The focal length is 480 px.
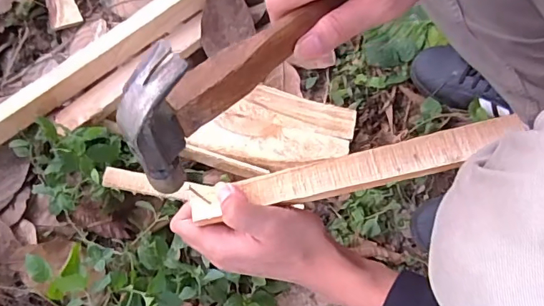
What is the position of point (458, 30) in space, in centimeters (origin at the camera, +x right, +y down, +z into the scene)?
(20.3, -13.3, 51.8)

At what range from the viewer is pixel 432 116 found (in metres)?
0.630

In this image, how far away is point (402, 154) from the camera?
36.3cm

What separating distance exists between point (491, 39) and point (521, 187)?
37.1cm

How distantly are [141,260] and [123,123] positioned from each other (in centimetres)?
36.2

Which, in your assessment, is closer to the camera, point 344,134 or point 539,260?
point 539,260

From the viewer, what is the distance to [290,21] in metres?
0.295

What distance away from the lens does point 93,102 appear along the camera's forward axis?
63.5 centimetres

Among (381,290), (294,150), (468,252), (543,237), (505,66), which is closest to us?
(543,237)

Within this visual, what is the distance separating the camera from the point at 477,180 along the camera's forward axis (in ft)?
0.665

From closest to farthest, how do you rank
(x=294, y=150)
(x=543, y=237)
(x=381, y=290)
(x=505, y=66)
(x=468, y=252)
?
1. (x=543, y=237)
2. (x=468, y=252)
3. (x=381, y=290)
4. (x=505, y=66)
5. (x=294, y=150)

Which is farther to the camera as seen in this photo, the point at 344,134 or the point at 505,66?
the point at 344,134

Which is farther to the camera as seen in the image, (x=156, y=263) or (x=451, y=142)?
(x=156, y=263)

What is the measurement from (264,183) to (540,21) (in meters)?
0.335

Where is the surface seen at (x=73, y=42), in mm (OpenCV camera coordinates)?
(-306, -171, 735)

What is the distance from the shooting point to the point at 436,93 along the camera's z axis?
64.9 cm

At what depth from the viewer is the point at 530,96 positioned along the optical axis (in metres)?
0.534

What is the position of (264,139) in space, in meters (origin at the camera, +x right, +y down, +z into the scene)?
(-0.010, -0.018, 0.638)

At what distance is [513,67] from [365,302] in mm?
321

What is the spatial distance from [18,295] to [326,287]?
39.4 cm

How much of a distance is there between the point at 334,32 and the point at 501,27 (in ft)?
0.894

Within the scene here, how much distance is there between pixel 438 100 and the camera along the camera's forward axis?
64.3 centimetres

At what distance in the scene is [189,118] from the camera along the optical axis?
0.903ft
